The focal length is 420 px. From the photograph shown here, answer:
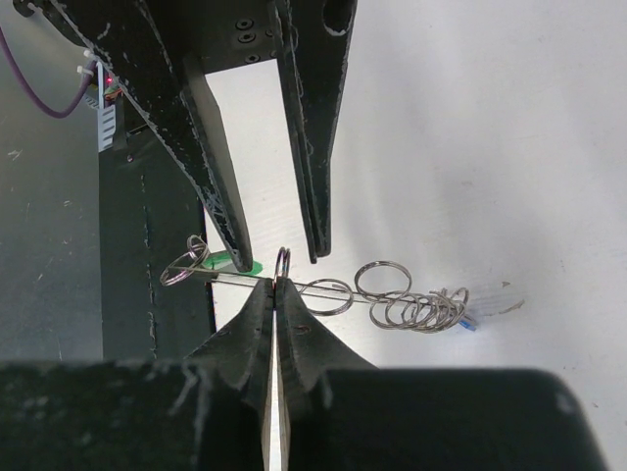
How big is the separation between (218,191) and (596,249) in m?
0.265

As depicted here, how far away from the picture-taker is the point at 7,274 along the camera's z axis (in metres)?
0.485

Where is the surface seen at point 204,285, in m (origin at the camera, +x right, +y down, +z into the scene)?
(-0.102, 0.046, 0.383)

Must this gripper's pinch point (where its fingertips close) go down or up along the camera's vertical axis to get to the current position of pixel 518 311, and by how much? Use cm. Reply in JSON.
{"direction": "down", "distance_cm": 3.2}

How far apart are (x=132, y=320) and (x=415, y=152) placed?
0.305m

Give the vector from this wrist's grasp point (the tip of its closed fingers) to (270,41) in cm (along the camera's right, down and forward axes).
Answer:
(-0.2, -8.8, 0.1)

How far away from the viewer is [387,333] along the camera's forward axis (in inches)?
12.58

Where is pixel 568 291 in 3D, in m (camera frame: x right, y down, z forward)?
(0.165, 0.037, 0.288)

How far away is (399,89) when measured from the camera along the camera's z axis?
361 mm

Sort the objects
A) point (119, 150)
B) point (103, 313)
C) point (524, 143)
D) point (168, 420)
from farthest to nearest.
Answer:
1. point (119, 150)
2. point (103, 313)
3. point (524, 143)
4. point (168, 420)

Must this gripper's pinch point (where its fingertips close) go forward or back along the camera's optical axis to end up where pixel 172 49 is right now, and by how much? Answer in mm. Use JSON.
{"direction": "back", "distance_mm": 37}

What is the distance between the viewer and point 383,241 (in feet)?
1.104

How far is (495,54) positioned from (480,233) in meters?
0.143

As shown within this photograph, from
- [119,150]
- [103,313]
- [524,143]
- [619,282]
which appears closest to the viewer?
[619,282]

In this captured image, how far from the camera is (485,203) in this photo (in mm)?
318

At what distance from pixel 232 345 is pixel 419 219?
26.6 cm

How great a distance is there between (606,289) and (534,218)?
6.1cm

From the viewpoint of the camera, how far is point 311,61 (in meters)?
0.113

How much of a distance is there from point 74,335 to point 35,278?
0.324 ft

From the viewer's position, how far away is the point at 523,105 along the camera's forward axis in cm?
32.4

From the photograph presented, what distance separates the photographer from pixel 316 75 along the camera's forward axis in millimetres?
115

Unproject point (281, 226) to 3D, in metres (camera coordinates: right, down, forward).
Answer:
(-0.029, -0.008, 0.369)

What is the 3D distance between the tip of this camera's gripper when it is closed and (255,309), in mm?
38

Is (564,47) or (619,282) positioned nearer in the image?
(619,282)

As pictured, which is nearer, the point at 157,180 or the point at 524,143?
the point at 524,143

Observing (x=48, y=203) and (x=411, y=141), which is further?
(x=48, y=203)

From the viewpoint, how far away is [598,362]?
0.274 meters
